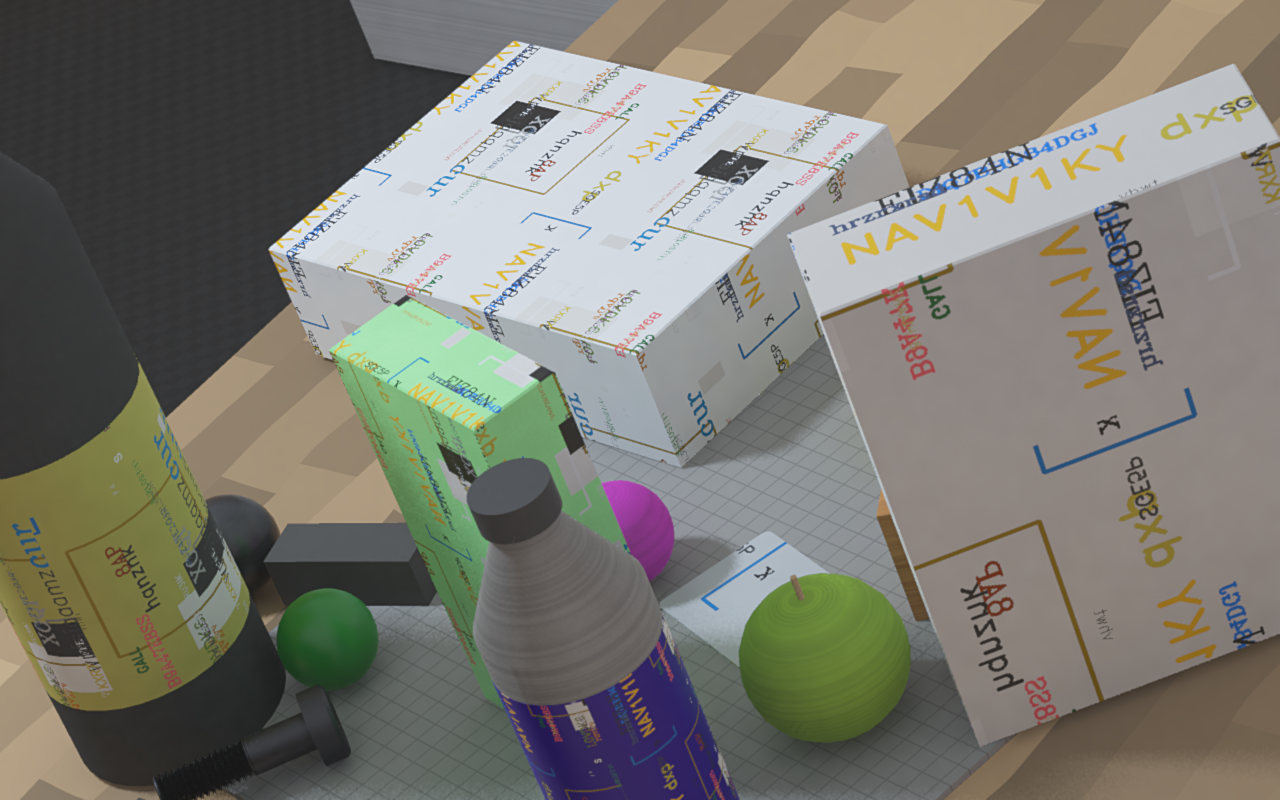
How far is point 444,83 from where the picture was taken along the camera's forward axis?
3.72 meters

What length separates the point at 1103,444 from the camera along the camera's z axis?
1562 millimetres

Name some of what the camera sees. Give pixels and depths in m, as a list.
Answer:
- box [599, 235]: 1.864 m
- block [351, 563]: 1.800 m

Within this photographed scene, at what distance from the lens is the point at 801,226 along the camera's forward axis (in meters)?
1.84

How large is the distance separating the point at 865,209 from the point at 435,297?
353 mm

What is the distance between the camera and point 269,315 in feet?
11.56

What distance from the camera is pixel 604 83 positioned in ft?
6.43

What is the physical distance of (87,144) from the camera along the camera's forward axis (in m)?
3.84

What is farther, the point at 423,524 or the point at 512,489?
the point at 423,524

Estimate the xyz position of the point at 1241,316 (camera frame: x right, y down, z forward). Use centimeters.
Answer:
(20.5, -2.8, 154.3)

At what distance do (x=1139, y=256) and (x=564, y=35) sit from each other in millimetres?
2094

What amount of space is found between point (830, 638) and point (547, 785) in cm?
11.7

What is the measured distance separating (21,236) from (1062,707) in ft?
1.35

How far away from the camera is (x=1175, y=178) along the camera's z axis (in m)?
1.51

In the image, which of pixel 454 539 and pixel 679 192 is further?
pixel 679 192

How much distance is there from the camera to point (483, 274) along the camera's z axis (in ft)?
6.13

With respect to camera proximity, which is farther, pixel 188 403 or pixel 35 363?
pixel 188 403

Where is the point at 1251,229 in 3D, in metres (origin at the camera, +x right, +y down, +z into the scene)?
(0.206, -0.057, 1.526)
